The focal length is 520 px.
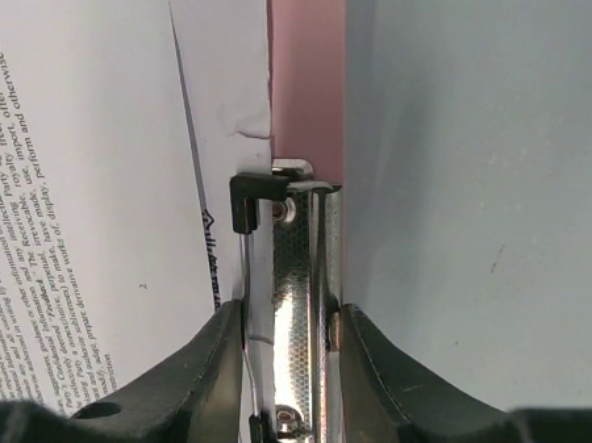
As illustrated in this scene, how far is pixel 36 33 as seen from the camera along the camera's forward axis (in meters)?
0.159

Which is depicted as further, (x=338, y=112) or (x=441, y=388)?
(x=338, y=112)

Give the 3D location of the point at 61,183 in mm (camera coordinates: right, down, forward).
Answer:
(-77, -12, 173)

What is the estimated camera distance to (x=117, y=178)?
17.2 cm

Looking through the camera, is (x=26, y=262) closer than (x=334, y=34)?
No

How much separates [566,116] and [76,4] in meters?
0.142

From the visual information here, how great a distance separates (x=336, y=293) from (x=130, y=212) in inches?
2.94

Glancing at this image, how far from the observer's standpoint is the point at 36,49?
160 millimetres

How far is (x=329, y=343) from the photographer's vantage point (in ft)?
0.503

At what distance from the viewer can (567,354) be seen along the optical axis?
163mm

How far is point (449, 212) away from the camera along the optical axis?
159mm

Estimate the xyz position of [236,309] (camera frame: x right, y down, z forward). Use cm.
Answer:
(-1.6, 2.3, 13.8)

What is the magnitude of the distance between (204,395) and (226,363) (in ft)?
0.048

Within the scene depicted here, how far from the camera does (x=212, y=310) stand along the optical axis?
0.179 m

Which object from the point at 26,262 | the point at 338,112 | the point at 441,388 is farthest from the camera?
the point at 26,262

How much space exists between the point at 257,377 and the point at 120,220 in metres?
0.070

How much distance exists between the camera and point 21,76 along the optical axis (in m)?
0.163

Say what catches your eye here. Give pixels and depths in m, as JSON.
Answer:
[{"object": "metal clip", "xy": [304, 264], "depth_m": 0.147}]
